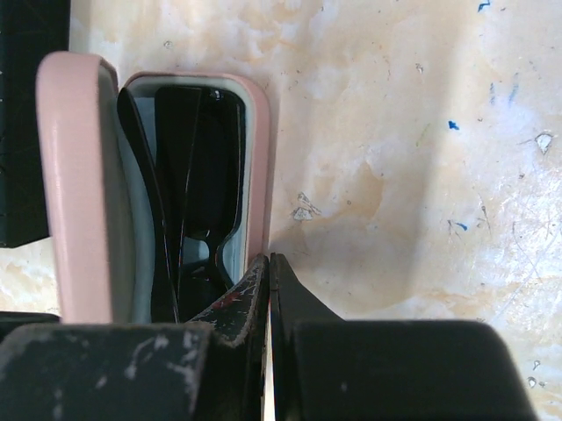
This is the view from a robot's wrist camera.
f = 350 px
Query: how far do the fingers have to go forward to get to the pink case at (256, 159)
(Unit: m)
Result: About 0.025 m
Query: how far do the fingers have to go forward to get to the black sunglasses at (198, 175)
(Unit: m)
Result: About 0.023 m
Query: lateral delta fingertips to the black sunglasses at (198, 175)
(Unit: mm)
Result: 30 mm left
